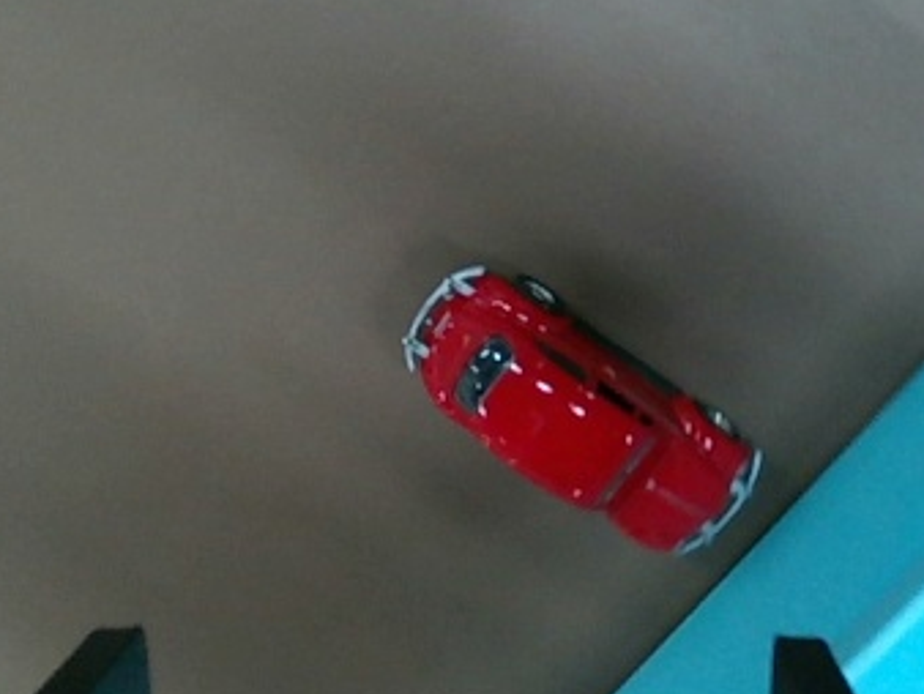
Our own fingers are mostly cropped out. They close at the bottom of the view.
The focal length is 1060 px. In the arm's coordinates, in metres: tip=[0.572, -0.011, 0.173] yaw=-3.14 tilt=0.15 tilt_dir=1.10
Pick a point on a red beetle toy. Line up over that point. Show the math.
Red beetle toy: pixel (572, 411)
Going straight down, the gripper lands at: (529, 369)
Offset right in the image ≈ 0.012 m
Offset up in the image ≈ -0.012 m
Image right, in the arm's axes = (cos(yaw), sin(yaw)) = (cos(-3.14), sin(-3.14)) = (-1.000, -0.002)
Image up, in the arm's axes = (-sin(yaw), cos(yaw)) = (0.002, -1.000)
Move = offset right × image right + offset up × image up = 0.012 × (-1.000, -0.002) + (-0.012) × (0.002, -1.000) = (-0.012, 0.012) m
Target = tip + move = (0.572, -0.011) + (-0.012, 0.012) = (0.560, 0.001) m
Length of the move = √((-0.012)² + 0.012²) = 0.017 m
Lined up to begin with (within 0.02 m)? 0.017 < 0.02, so yes
